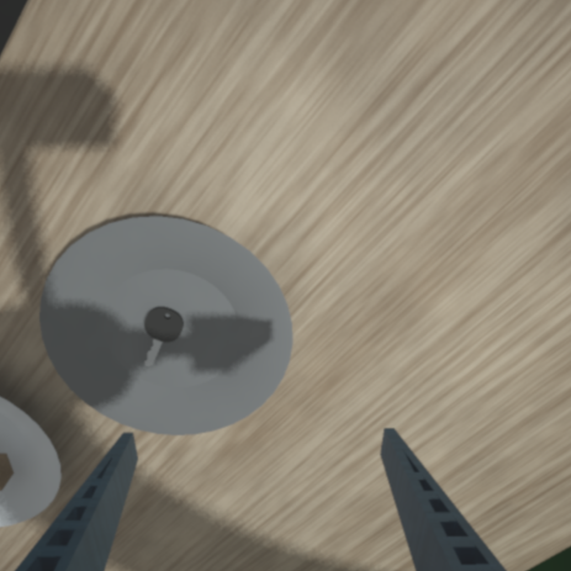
farther from camera: pixel (x=75, y=172) or the plate near (x=211, y=343)? Answer: The plate near (x=211, y=343).
From this vantage point, how far off is the key near (x=162, y=329)? Answer: 0.261 metres.
What distance is pixel (x=246, y=218) from the camera at? Answer: 0.243 metres.
Need to know if pixel (x=268, y=40) is further from the camera than pixel (x=273, y=232). True or false? Answer: False.
